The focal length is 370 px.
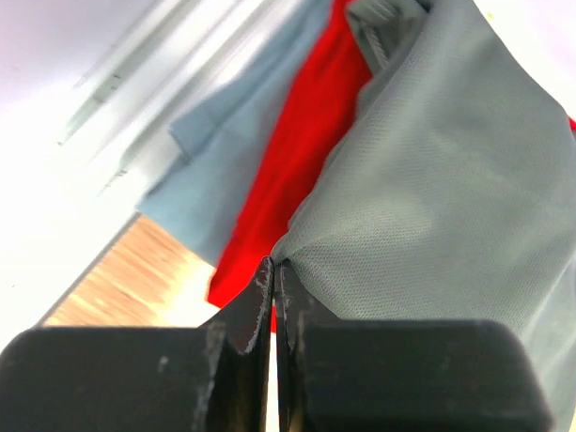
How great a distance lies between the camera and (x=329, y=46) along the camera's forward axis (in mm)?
194

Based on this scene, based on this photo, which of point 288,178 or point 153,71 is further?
point 153,71

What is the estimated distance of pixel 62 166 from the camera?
206 mm

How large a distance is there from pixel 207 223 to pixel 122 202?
0.190 feet

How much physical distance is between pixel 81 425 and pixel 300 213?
0.400 ft

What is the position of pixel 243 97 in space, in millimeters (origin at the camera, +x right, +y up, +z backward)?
(-25, 66, -205)

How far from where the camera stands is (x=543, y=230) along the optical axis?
191 mm

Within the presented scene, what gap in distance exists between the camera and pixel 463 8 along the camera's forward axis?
176 millimetres

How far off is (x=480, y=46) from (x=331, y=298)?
147 millimetres

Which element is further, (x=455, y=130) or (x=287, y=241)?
(x=455, y=130)

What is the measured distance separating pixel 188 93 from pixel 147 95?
2.5 centimetres

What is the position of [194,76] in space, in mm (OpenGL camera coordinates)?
(-58, 87, -229)

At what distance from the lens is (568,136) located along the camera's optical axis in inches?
7.82

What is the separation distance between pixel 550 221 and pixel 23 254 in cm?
28.9

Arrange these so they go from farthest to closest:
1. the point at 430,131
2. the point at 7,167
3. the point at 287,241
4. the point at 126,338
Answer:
1. the point at 7,167
2. the point at 430,131
3. the point at 287,241
4. the point at 126,338

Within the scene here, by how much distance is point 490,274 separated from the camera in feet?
0.585

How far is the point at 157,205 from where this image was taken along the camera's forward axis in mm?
195

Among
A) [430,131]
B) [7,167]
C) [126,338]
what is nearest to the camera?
[126,338]

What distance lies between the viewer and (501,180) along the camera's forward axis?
0.189 meters

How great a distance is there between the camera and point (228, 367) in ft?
0.130

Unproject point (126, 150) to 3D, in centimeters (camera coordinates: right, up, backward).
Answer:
(-9.6, 3.9, -21.8)

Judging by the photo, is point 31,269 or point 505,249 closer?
point 505,249

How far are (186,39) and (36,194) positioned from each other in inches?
4.97
